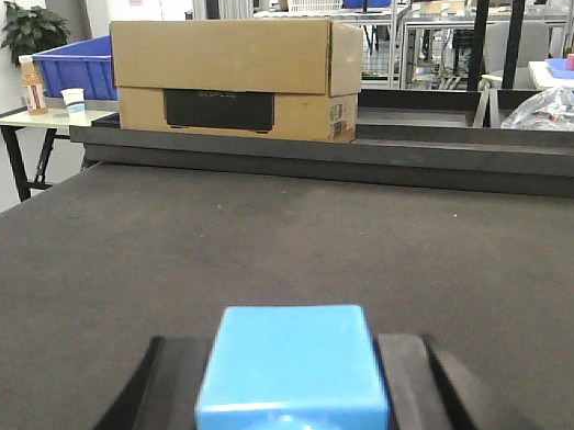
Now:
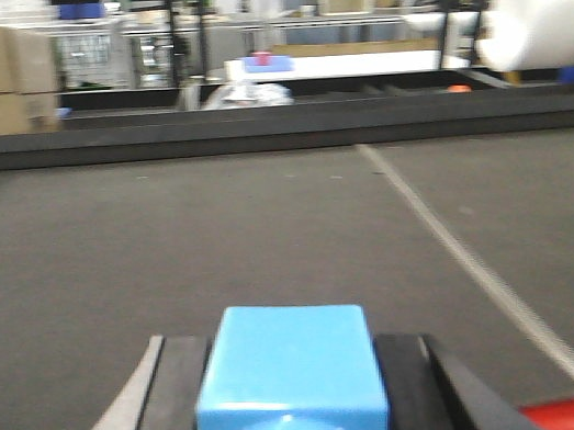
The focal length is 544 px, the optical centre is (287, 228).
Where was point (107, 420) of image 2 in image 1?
on the gripper
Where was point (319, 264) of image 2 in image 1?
[373, 299]
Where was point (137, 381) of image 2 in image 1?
on the gripper
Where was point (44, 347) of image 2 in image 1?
[57, 386]
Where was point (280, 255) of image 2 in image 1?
[327, 284]
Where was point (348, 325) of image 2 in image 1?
on the gripper
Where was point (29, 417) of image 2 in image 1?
out of view
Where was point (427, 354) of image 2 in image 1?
on the gripper
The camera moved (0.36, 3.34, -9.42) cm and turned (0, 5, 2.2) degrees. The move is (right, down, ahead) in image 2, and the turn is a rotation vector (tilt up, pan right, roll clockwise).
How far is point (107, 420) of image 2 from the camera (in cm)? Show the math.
In image 1: it moves with the camera, so can't triangulate
Depth: about 9.1 cm
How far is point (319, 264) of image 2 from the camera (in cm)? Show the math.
In image 1: (373, 299)
Lens distortion: small
Without the rotation = (373, 299) rotated by (0, -5, -2.2) degrees = (328, 296)
Shift in y = 296 - 264 = 32 px
Pixels from centre = 296 - 228 = 68 px
Depth = (focal length * move down - pixels from centre * move ahead) / shift = (544 * 3.34 - 68 * (-9.42)) / 32 = (1816.96 - (-640.56)) / 32 = 2457.52 / 32 = 76.8 cm
